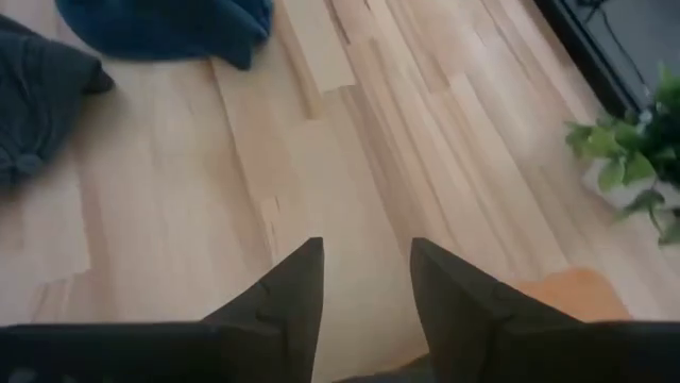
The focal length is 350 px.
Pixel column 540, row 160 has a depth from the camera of 349 millimetres.
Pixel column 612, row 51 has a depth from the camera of 396 millimetres.
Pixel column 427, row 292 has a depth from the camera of 91 millimetres.
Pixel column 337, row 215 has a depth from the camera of 313 millimetres.
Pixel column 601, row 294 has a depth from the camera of 244 millimetres.
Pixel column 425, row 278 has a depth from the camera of 92 millimetres.
